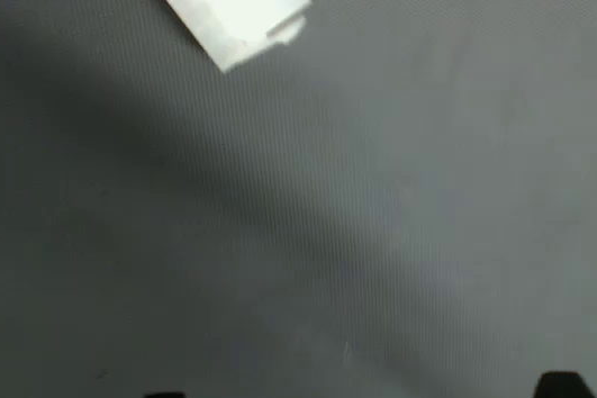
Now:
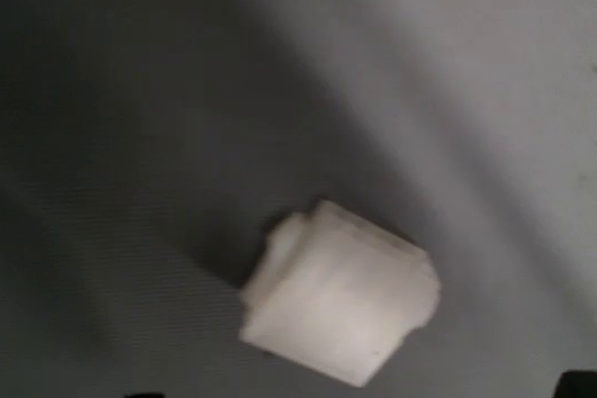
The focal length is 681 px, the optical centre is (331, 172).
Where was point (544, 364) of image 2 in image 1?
[412, 1]
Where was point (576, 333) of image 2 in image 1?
out of view
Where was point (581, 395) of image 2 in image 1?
on the gripper
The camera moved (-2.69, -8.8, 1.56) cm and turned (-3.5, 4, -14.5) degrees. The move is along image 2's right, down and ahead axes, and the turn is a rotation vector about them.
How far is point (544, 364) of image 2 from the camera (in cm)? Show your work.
Match in image 1: (412, 1)
Lens distortion: small
Corrected for the turn = (412, 1) rotated by (3.5, -4, 14.5) degrees = (411, -22)
Disparity in y = -22 - 364 = -386 px
Pixels from centre = -22 - 172 = -194 px
Depth = (focal length * move down - pixels from centre * move ahead) / disparity = (681 * (-8.8) - (-194) * 1.56) / (-386) = (-5992.8 - (-302.64)) / (-386) = -5690.16 / (-386) = 14.7 cm
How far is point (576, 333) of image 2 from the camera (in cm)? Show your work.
Match in image 1: out of view, so can't triangulate
Depth: about 14.5 cm
